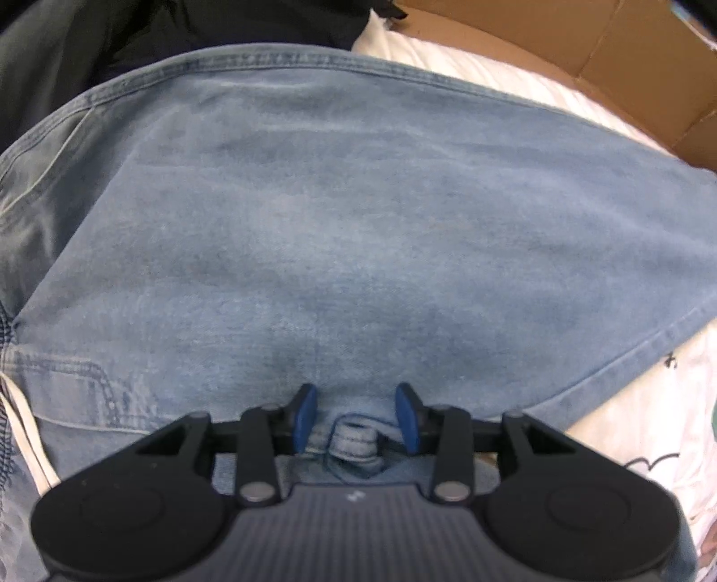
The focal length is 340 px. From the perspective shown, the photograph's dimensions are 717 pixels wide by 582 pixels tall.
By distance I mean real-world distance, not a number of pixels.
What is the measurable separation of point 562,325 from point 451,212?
10.7cm

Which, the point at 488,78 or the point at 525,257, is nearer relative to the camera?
the point at 525,257

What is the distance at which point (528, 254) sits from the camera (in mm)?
201

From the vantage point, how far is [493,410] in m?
0.160

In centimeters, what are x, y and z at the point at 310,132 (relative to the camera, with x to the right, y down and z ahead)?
(-2.9, -11.4, 18.4)

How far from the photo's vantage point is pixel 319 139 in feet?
0.607

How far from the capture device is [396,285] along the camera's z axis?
17.2cm

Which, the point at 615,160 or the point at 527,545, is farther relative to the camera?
the point at 615,160

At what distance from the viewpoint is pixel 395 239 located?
0.187 meters

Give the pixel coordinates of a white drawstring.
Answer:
(27, 430)

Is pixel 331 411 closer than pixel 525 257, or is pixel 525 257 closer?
pixel 331 411

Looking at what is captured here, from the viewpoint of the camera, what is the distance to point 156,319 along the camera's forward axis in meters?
0.156

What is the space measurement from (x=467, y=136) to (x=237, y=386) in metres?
0.232

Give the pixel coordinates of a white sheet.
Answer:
[645,430]

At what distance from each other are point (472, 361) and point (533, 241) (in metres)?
0.104

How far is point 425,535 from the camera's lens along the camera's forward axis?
48 millimetres

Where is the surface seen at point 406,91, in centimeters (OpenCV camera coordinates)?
(3.7, -16.6, 20.3)

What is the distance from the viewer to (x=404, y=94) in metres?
0.203

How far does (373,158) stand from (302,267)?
0.088 meters
